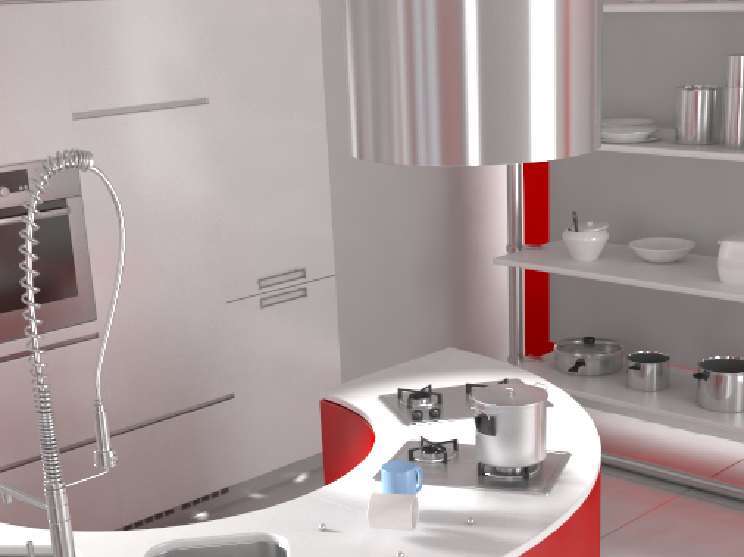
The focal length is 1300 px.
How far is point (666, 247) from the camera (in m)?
5.340
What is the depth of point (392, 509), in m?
2.902
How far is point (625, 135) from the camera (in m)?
5.080
